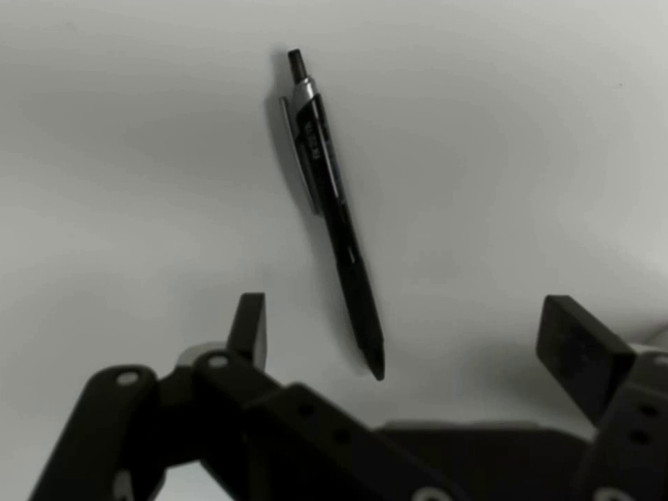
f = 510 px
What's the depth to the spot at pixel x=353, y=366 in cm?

about 23.3 cm

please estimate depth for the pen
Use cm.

about 20.3 cm

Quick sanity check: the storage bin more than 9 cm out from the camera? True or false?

no storage bin in this image

